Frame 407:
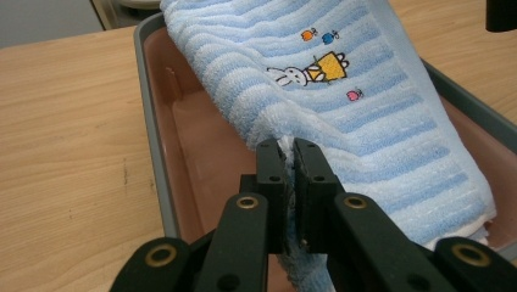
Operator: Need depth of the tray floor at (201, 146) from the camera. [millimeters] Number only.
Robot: 253
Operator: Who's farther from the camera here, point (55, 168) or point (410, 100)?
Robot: point (55, 168)
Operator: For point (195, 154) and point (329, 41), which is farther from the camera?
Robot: point (195, 154)
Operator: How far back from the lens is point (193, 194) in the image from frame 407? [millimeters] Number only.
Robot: 219
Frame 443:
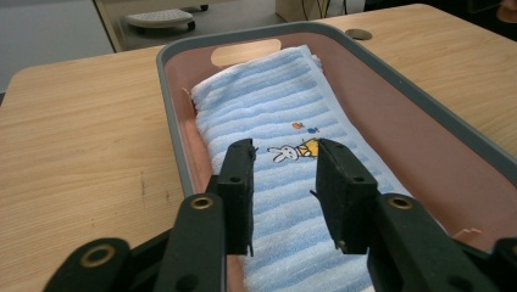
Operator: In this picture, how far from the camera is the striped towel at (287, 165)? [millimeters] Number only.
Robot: 235
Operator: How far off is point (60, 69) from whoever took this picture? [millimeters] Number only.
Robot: 388
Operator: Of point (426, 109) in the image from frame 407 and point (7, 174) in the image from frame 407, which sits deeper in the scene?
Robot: point (7, 174) in the image from frame 407
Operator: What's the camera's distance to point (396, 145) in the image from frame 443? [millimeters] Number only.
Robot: 240
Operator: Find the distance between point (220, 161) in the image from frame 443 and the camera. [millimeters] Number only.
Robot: 246
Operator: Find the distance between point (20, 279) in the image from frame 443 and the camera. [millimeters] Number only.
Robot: 194
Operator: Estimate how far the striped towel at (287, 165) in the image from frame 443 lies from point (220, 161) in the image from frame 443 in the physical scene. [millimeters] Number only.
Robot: 62
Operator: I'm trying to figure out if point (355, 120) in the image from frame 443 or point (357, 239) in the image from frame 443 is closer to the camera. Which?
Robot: point (357, 239) in the image from frame 443
